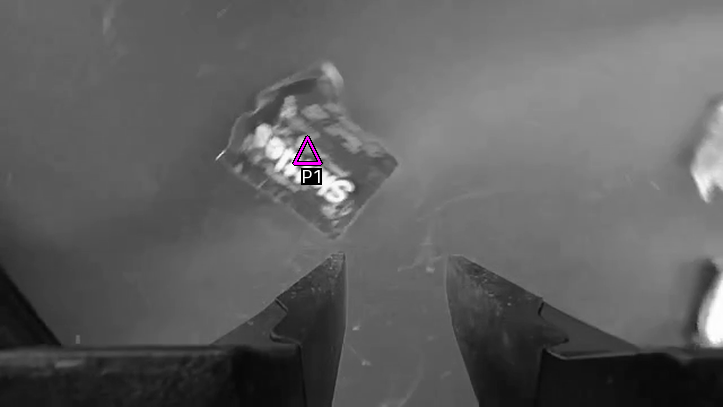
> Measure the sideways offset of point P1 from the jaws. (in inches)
left 1.5 inches
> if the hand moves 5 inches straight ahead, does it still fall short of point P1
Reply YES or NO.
NO
